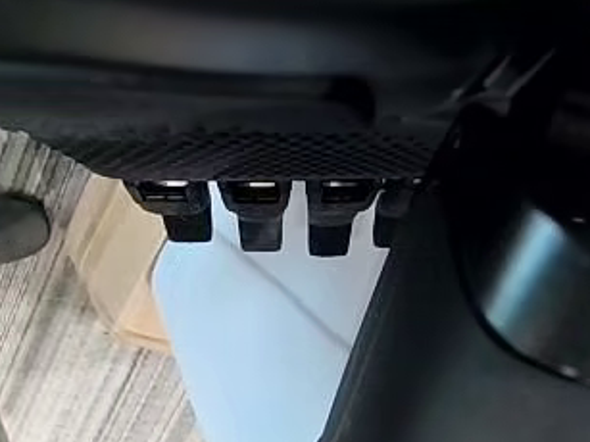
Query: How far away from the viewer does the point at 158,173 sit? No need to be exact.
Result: 4 inches from the camera.
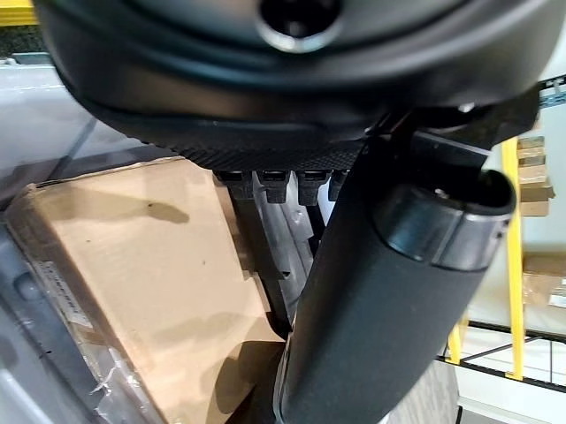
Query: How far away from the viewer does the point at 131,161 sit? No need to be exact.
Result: 10 inches from the camera.
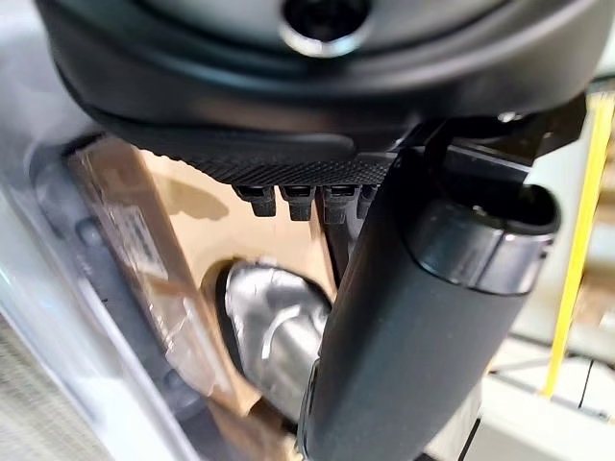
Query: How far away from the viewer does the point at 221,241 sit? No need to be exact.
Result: 11 inches from the camera.
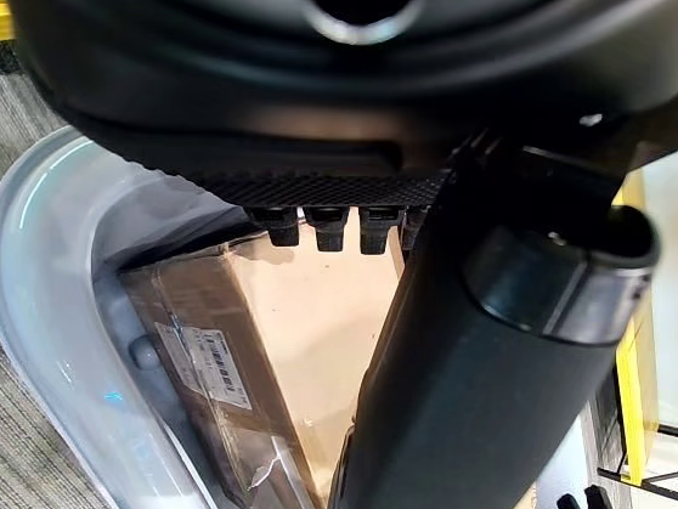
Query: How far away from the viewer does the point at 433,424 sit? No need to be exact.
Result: 2 inches from the camera.
